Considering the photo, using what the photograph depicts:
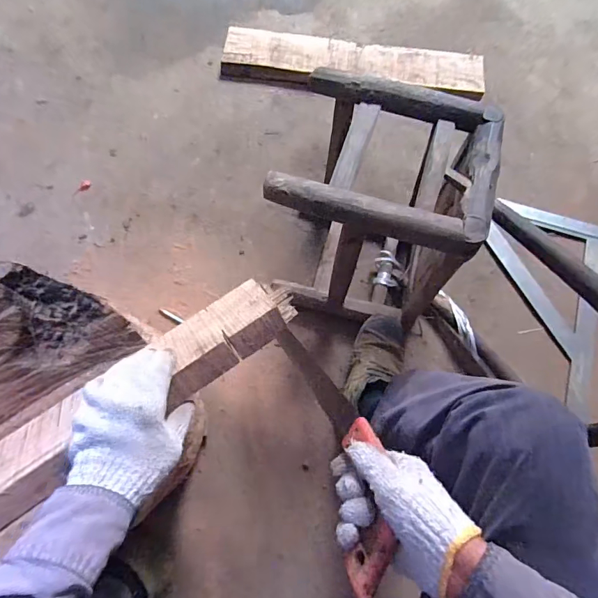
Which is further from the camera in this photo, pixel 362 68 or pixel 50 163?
pixel 362 68

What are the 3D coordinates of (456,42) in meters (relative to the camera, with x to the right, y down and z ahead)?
(0.460, -0.746, 1.217)

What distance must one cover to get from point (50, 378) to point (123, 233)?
482 mm

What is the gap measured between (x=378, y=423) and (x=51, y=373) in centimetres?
46.8

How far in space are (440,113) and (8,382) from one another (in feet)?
2.334

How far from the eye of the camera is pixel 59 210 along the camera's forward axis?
954 millimetres

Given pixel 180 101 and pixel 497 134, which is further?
pixel 180 101

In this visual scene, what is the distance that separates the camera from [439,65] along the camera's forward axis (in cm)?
109.4

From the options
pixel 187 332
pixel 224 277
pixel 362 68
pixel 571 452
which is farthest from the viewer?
pixel 362 68

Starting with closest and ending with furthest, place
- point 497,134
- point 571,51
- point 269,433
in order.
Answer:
point 497,134 < point 269,433 < point 571,51

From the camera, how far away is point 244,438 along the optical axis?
0.829 m

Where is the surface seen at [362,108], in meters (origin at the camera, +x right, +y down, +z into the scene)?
(0.099, -0.298, 0.655)

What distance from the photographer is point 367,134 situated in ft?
2.033

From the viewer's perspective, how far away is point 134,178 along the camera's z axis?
99.9 centimetres

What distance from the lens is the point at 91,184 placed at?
978 millimetres

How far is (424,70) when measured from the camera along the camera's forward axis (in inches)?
42.61

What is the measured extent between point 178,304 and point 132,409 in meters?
0.505

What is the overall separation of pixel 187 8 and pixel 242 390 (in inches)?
41.72

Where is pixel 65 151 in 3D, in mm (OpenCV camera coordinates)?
(-557, -352, 999)

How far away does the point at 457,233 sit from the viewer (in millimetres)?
550

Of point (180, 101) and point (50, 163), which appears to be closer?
point (50, 163)

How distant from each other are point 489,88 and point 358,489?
1.166 meters

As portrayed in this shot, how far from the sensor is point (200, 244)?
0.949m
